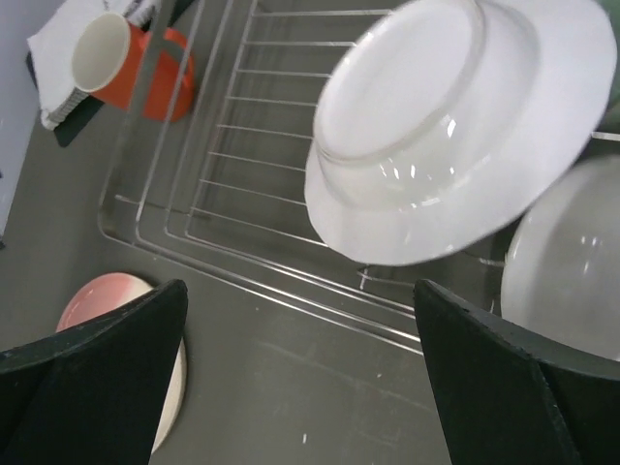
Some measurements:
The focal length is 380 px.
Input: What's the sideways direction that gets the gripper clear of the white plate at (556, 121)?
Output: left
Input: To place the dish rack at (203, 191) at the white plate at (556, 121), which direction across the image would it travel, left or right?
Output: right
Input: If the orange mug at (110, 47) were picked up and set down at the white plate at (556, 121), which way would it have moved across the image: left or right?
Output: right
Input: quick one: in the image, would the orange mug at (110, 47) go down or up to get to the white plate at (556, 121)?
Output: down
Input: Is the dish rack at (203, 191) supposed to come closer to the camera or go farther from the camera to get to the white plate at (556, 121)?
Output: closer
